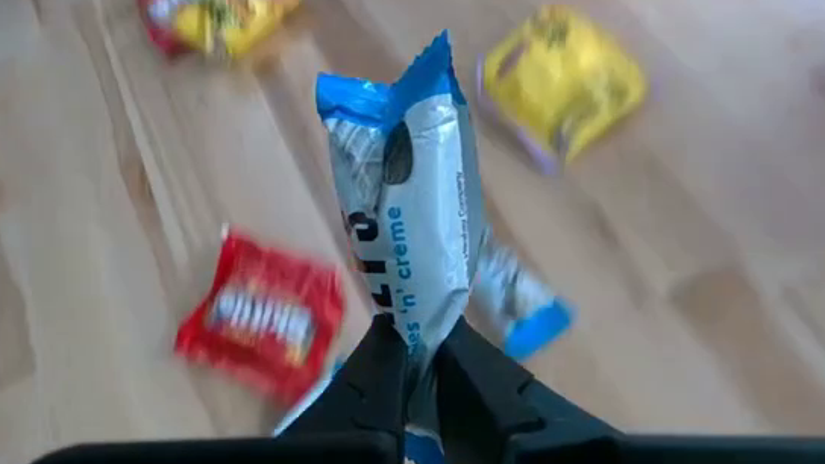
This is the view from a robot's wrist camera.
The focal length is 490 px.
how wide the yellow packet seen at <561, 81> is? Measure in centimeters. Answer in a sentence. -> The true width of the yellow packet seen at <561, 81> is 7.3 cm.
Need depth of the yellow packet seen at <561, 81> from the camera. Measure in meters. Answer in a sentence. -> From the viewpoint of this photo, the yellow packet seen at <561, 81> is 0.262 m away.
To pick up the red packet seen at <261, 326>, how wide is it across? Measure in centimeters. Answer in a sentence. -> The physical width of the red packet seen at <261, 326> comes out to 7.1 cm.
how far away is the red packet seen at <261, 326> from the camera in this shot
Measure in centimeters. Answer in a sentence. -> Seen from the camera, the red packet seen at <261, 326> lies at a depth of 25.0 cm.
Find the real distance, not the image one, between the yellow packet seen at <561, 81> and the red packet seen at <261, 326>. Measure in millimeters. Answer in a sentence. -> The yellow packet seen at <561, 81> and the red packet seen at <261, 326> are 204 mm apart.
